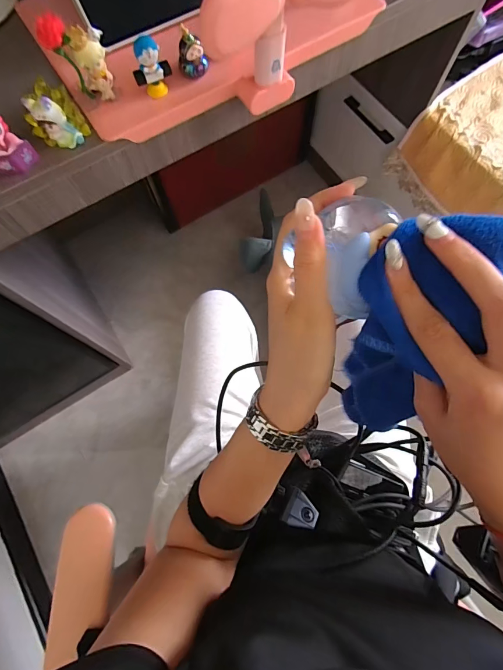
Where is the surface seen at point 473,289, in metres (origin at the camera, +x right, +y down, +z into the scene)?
(0.106, -0.022, 0.166)

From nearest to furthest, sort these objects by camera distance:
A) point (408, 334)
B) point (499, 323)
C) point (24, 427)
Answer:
point (499, 323) → point (408, 334) → point (24, 427)

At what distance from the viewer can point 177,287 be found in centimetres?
129.2

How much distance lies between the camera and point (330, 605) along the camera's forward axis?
0.219m

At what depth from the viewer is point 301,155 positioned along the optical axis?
123.2 centimetres

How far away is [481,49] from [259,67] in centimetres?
76.4

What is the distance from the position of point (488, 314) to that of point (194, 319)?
499mm

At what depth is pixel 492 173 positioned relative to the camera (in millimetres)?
758

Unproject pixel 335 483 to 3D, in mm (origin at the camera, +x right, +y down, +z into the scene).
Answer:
(83, 147, 344)

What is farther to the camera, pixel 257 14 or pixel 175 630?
pixel 257 14

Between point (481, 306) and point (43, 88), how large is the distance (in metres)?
0.505

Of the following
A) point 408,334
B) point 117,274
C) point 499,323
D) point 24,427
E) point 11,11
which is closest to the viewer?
point 499,323

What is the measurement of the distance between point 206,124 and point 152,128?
0.085 meters

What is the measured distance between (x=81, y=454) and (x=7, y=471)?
0.687ft

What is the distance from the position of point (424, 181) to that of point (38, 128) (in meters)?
0.866

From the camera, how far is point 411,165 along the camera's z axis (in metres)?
0.909

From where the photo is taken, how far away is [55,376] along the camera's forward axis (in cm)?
111.3

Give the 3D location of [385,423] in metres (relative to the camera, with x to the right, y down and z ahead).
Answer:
(0.107, 0.070, 0.278)

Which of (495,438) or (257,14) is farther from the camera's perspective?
(257,14)

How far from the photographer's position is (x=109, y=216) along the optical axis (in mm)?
1142

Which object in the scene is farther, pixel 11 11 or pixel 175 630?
pixel 11 11

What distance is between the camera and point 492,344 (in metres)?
0.170

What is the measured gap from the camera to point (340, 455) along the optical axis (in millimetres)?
358
